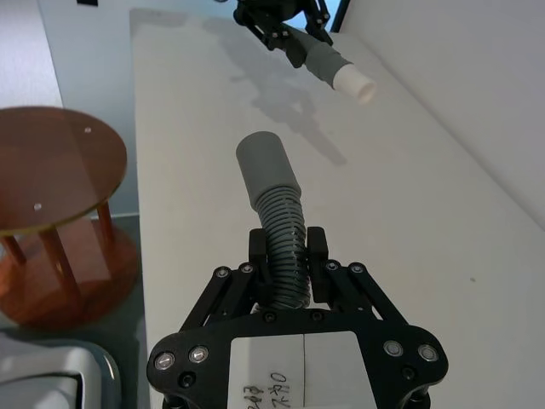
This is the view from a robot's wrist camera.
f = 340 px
Input: Are the camera and the spot at (207, 255) separated by more than 31 in?
A: Yes B: No
Output: B
Input: Relative to the camera, is the spot at (488, 192) nearer than the spot at (292, 216)?
A: No B: Yes
Output: A
Input: Which one is closer up, the spot at (232, 302) or the spot at (434, 107)?
A: the spot at (434, 107) B: the spot at (232, 302)
Output: B
Input: In terms of distance to the camera, which is greater: the spot at (18, 86) or the spot at (18, 17)?
A: the spot at (18, 17) B: the spot at (18, 86)
Output: A
